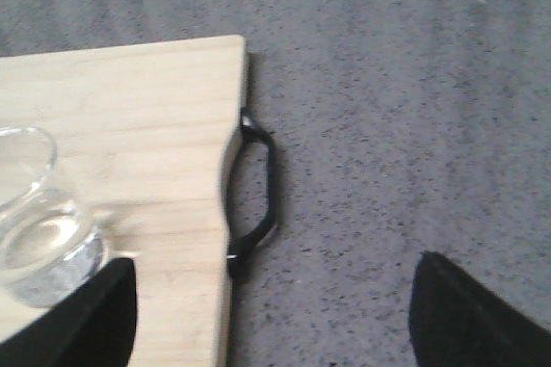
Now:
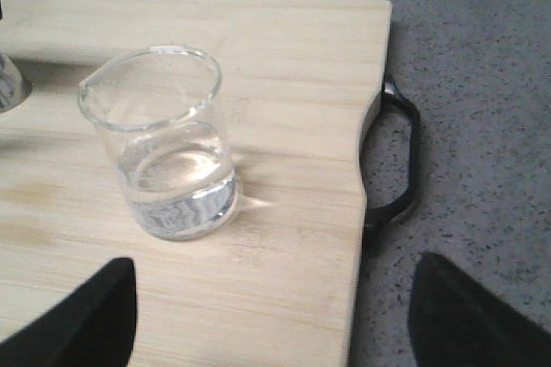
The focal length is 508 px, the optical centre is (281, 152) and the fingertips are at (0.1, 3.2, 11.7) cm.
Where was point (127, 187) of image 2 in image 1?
out of view
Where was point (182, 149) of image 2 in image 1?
[43, 217]
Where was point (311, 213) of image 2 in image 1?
[177, 255]
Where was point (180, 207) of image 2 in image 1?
[53, 272]
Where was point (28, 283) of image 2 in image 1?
out of view
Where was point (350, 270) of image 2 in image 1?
[215, 303]
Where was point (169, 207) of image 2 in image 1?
[43, 275]
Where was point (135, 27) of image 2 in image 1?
out of view
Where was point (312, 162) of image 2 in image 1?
[177, 206]
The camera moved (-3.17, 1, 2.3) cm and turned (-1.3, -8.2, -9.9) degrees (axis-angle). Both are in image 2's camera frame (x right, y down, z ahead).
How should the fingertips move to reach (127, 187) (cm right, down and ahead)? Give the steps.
Match in image 1: out of view, so can't triangulate
Depth by eye ≈ 18.6 cm
Right of the camera = (x - centre x) × depth / focal length = (127 - 281) × 18.6 / 508 = -5.6 cm
Down from the camera = (y - centre y) × depth / focal length = (187 - 152) × 18.6 / 508 = 1.3 cm
Offset = (right, down, depth) - fingertips = (-5.6, 1.3, 18.6) - (0.1, 3.2, 11.7) = (-5.7, -1.9, 6.9) cm
Is that point where the fingertips would close? no
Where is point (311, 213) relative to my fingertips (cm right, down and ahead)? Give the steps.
Match in image 1: (177, 255)
Lens distortion: small
Corrected for the turn = (177, 255) rotated by (1.3, 8.2, 9.9) degrees = (236, 228)
Shift in x = 236 - 311 = -75 px
Pixels from centre = 236 - 281 = -45 px
Depth = (focal length × move right - pixels from centre × move ahead) / shift = (508 × (-3.17) - (-45) × 2.3) / (-75) = (-1610.36 - (-103.5)) / (-75) = -1506.86 / (-75) = 20.1 cm
Right of the camera = (x - centre x) × depth / focal length = (311 - 281) × 20.1 / 508 = 1.2 cm
Down from the camera = (y - centre y) × depth / focal length = (213 - 152) × 20.1 / 508 = 2.4 cm
Offset = (right, down, depth) - fingertips = (1.2, 2.4, 20.1) - (0.1, 3.2, 11.7) = (1.1, -0.8, 8.4) cm
Is that point where the fingertips would close? no
